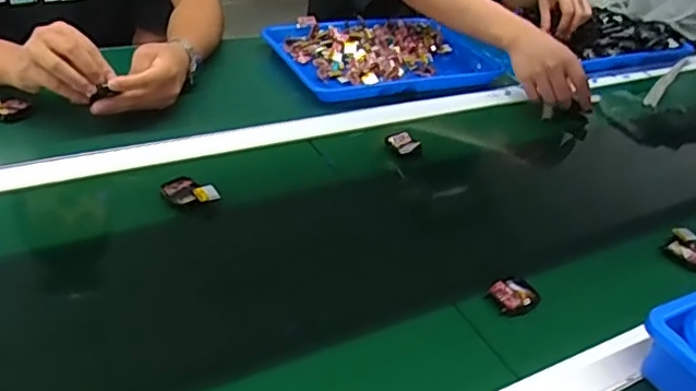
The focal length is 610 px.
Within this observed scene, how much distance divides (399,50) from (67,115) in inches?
19.49

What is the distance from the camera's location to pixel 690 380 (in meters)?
0.459

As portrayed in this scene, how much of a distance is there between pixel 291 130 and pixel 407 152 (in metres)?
0.177

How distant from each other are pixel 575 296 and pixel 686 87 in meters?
0.730

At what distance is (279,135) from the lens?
2.737 ft

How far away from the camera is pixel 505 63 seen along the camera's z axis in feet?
3.215

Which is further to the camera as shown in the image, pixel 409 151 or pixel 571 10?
pixel 571 10

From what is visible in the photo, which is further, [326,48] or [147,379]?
[147,379]

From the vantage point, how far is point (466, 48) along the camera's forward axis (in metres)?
1.025

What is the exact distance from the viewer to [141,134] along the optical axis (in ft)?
2.557

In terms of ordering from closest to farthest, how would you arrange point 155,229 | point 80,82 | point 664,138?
point 80,82 < point 155,229 < point 664,138

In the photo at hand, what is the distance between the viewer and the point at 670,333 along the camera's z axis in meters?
0.468

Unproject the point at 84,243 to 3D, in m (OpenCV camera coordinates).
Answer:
(-0.490, 0.088, 1.142)

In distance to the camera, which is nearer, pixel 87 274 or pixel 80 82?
pixel 80 82

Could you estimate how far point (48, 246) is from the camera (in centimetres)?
112.4

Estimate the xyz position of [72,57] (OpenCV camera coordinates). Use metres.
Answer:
(-0.300, -0.150, 0.667)

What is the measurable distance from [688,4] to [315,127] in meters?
0.836

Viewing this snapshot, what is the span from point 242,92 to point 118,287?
550mm

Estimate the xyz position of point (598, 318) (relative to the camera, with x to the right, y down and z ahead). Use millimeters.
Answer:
(294, 144, 720)

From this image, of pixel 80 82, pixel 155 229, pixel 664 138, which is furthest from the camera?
pixel 664 138

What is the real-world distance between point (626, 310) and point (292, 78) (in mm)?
541

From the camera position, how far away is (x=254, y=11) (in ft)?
8.770

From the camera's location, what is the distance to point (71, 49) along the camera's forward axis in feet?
2.186
